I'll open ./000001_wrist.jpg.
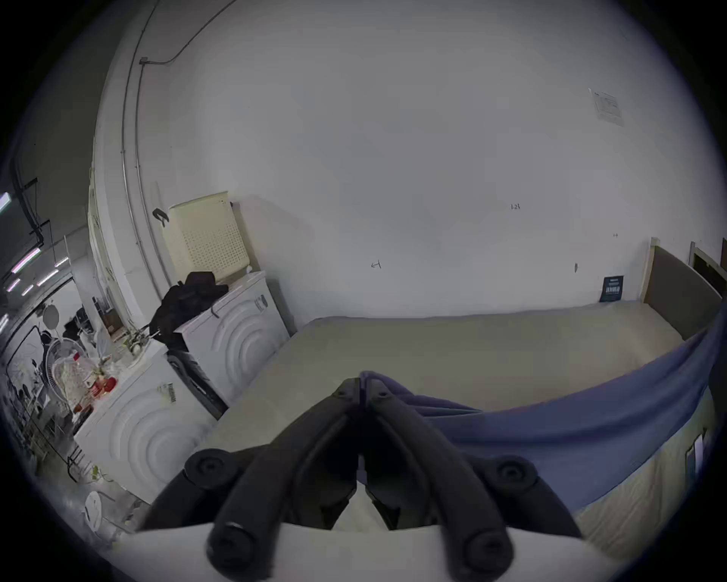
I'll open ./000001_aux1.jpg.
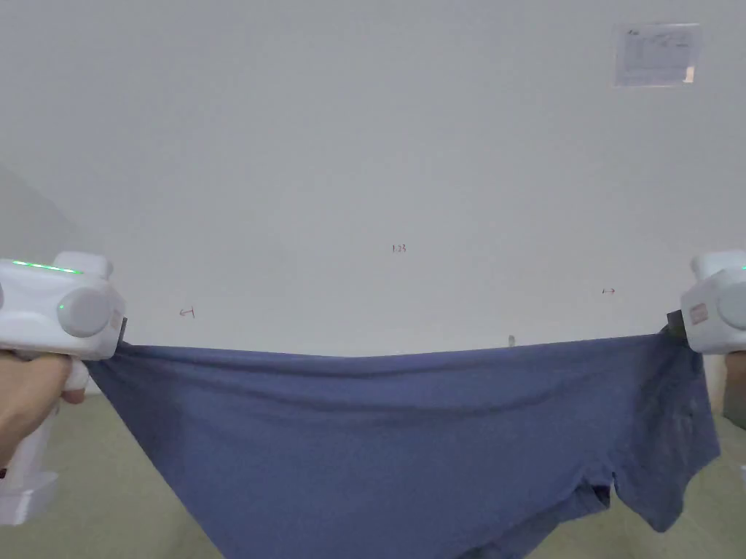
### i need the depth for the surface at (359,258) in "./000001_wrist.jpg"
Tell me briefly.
Looks like 993 mm.

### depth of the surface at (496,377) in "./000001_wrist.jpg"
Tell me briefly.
Maybe 559 mm.

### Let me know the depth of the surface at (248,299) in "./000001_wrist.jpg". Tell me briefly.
Looks like 958 mm.

